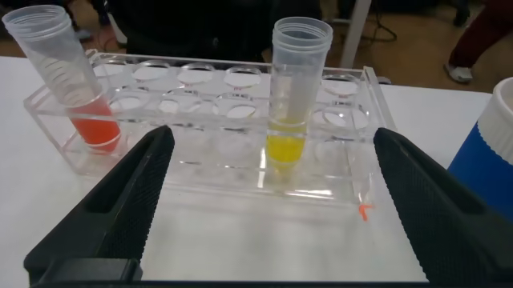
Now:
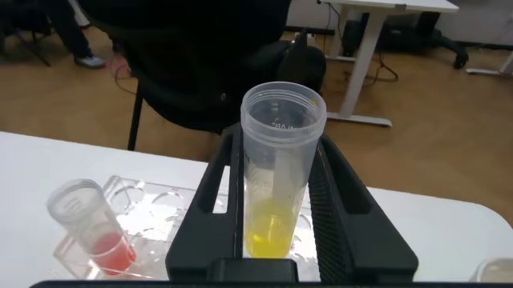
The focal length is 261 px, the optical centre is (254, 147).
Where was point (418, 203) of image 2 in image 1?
[423, 94]
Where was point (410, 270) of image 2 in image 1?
on the gripper
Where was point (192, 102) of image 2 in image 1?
[183, 51]
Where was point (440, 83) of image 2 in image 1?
[440, 41]
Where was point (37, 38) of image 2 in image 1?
hidden
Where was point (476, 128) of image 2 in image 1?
[477, 82]
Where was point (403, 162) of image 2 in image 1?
hidden
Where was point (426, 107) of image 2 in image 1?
[426, 64]
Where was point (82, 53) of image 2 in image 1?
hidden
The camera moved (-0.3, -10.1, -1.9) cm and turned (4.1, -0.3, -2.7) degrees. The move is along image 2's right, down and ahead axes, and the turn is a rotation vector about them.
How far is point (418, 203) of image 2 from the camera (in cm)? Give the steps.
In image 1: (423, 94)
Lens distortion: small
Without the rotation = (423, 94) rotated by (-4.1, 0.3, 2.7) degrees = (425, 121)
Shift in y = 121 - 203 = -82 px
Pixels from centre = 121 - 147 = -26 px
Depth = (focal length * move down - pixels from centre * move ahead) / shift = (261 * (-10.1) - (-26) * (-1.9)) / (-82) = (-2636.1 - 49.4) / (-82) = -2685.5 / (-82) = 32.8 cm
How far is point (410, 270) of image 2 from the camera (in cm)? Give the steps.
In image 1: it moves with the camera, so can't triangulate
Depth ~ 7.1 cm
